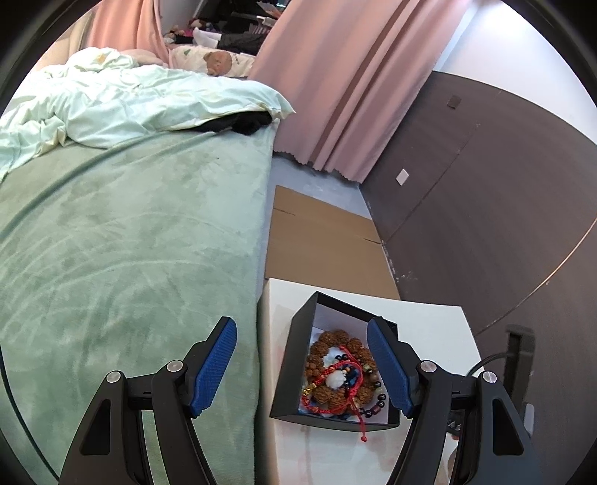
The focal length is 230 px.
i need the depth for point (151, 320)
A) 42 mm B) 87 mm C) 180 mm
C

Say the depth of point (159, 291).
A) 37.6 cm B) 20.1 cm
B

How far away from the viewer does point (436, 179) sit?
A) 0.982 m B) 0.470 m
A

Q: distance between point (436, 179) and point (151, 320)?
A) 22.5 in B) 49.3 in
B

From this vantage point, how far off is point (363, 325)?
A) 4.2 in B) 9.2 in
B

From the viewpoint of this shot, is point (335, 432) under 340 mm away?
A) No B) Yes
B

